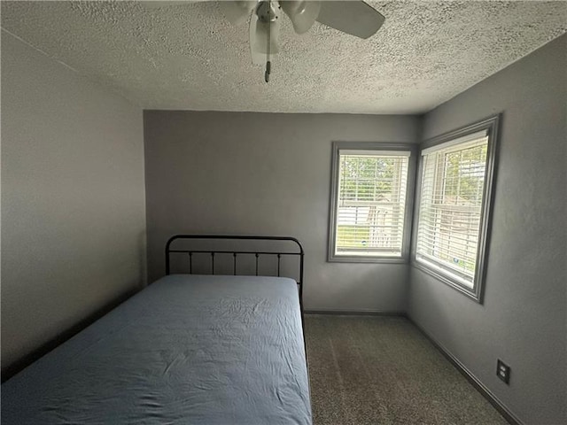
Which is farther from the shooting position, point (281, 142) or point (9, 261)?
point (281, 142)

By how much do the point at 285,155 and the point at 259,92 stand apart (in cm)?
72

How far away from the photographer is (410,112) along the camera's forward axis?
8.15ft

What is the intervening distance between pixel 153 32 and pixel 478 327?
2875 millimetres

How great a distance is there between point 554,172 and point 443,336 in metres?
1.58

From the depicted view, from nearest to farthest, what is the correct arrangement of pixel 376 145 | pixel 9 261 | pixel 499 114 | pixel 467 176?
pixel 9 261
pixel 499 114
pixel 467 176
pixel 376 145

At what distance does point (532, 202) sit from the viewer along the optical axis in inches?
54.1

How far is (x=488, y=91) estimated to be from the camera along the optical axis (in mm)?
1707

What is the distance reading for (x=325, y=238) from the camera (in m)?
2.68

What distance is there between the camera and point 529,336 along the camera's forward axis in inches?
54.1

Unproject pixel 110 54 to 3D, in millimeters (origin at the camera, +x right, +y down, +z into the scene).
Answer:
(-1128, -1030, 1539)

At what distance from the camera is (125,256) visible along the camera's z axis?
2.32m

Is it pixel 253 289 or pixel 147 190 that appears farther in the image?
pixel 147 190

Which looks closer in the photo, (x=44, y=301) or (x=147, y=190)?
(x=44, y=301)

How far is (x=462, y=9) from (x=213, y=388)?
204 centimetres

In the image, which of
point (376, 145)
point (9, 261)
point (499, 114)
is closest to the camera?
point (9, 261)

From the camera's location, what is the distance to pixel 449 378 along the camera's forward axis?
1.82m

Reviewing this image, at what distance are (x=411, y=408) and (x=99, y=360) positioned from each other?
1872 millimetres

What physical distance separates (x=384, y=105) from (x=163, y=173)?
7.95 ft

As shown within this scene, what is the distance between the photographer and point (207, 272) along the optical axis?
2.73 metres

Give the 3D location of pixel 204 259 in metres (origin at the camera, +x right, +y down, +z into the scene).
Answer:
(-0.92, 0.55, 2.73)

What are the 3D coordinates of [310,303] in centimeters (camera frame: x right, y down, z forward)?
(31, 105, 274)

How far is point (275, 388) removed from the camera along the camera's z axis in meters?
1.00
